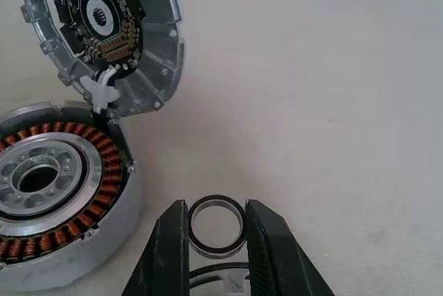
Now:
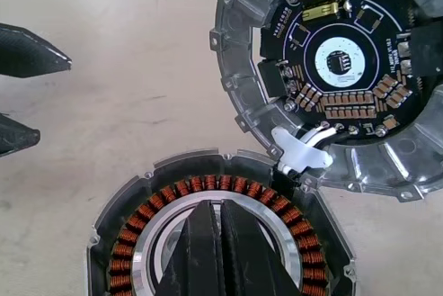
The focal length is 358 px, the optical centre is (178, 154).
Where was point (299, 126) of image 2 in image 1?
[96, 72]
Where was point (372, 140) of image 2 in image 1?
[133, 70]
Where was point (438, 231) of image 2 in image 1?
[227, 149]
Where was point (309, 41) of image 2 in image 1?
[80, 4]
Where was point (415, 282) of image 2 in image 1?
[203, 183]
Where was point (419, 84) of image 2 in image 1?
[140, 22]
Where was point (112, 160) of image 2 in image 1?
out of view
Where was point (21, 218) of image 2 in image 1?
out of view
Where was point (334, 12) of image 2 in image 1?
out of view
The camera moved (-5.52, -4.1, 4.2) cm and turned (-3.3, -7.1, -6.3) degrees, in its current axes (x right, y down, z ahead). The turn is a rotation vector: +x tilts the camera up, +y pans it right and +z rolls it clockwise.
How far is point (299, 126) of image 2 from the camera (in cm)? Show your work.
Same point in image 1: (96, 72)
Lens distortion: small
Corrected for the turn = (96, 72) rotated by (3.3, 7.1, 6.3) degrees = (151, 46)
Shift in x = 151 - 299 = -148 px
Pixels from centre = 151 - 178 = -27 px
Depth = (focal length * move right - pixels from centre * move ahead) / shift = (358 * (-5.52) - (-27) * 4.2) / (-148) = (-1976.16 - (-113.4)) / (-148) = -1862.76 / (-148) = 12.6 cm
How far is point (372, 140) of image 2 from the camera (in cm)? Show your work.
Same point in image 1: (133, 70)
Lens distortion: small
Corrected for the turn = (133, 70) rotated by (3.3, 7.1, 6.3) degrees = (188, 46)
Shift in x = 188 - 372 = -184 px
Pixels from centre = 188 - 178 = 10 px
Depth = (focal length * move right - pixels from centre * move ahead) / shift = (358 * (-5.52) - 10 * 4.2) / (-184) = (-1976.16 - 42) / (-184) = -2018.16 / (-184) = 11.0 cm
